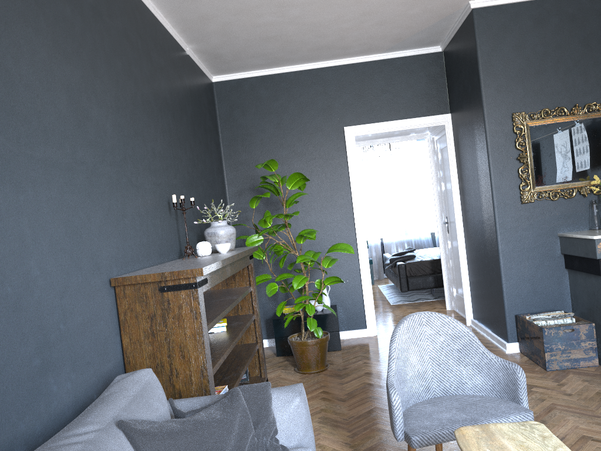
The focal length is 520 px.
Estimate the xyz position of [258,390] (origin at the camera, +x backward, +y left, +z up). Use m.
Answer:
(-2.18, 0.18, -0.65)

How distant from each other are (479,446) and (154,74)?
3.08 metres

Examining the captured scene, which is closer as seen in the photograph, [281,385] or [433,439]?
[433,439]

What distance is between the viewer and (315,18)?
14.3 ft

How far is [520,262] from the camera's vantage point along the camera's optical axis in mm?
4453

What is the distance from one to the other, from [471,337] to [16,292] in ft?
6.46

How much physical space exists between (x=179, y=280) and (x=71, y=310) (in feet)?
1.74

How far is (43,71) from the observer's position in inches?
83.8

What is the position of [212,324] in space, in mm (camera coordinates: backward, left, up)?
(-2837, 482, -494)

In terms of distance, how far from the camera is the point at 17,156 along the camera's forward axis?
1.88 m

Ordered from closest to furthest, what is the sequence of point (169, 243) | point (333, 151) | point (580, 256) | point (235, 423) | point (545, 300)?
point (235, 423) → point (169, 243) → point (580, 256) → point (545, 300) → point (333, 151)

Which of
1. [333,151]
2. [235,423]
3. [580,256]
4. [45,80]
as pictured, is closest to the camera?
[235,423]

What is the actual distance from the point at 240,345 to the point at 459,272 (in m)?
2.97

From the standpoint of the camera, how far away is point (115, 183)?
2728mm

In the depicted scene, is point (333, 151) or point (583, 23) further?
point (333, 151)

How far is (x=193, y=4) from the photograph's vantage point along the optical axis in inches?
150

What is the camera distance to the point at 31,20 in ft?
6.83

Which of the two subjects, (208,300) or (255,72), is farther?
(255,72)

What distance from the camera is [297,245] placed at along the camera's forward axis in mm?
5693

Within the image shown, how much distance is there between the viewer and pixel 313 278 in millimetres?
5697

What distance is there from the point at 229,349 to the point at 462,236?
327 cm

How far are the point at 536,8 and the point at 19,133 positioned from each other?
419cm

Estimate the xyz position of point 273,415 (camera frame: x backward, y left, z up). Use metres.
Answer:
(-2.16, 0.11, -0.75)
